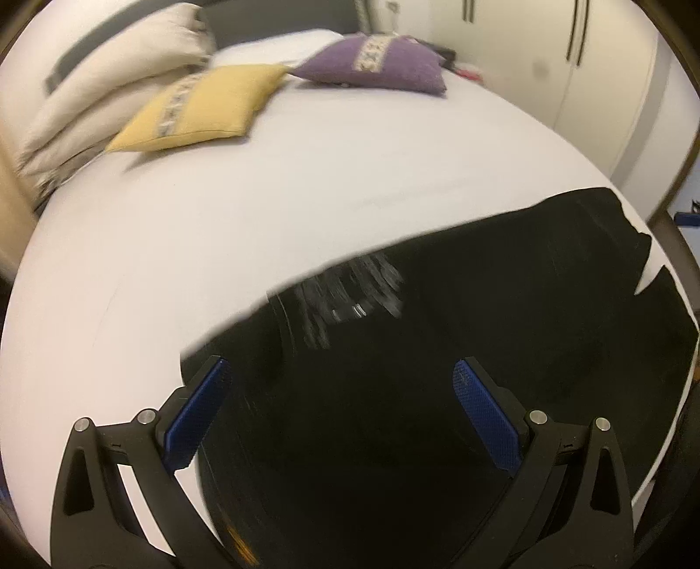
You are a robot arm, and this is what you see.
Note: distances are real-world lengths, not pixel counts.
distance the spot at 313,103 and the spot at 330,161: around 259 mm
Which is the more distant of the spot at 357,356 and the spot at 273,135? the spot at 273,135
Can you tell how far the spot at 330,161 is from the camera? around 387 mm
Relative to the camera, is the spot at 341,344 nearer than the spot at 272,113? yes
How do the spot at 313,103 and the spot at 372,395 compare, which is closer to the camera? the spot at 372,395
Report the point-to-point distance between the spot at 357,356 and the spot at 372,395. around 36 mm
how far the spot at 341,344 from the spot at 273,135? around 417 mm
